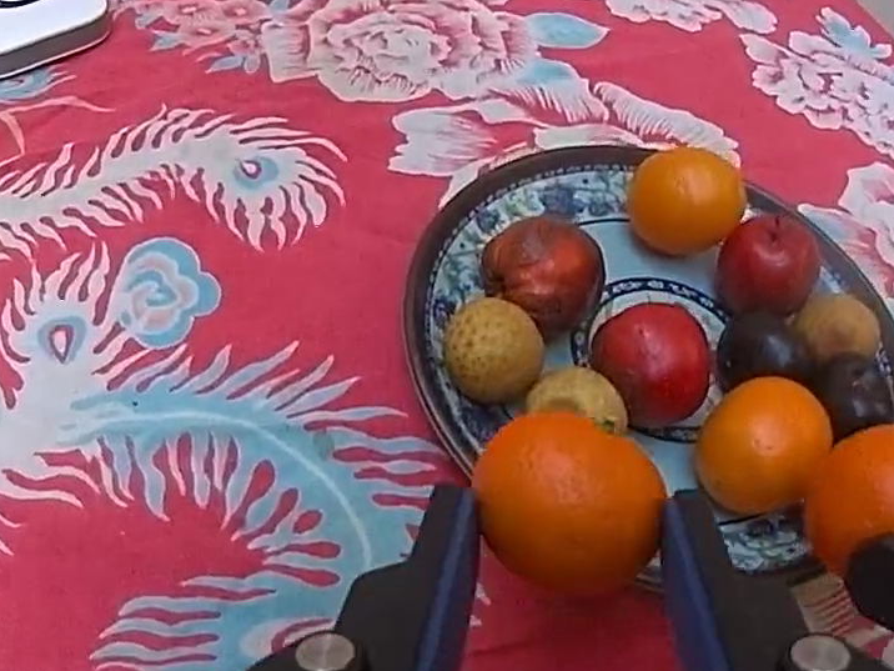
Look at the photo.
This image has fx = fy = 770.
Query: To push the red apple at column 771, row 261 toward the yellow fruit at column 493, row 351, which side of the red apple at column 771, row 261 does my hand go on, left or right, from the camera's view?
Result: right
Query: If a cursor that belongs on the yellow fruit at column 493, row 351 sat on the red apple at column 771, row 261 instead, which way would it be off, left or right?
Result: right
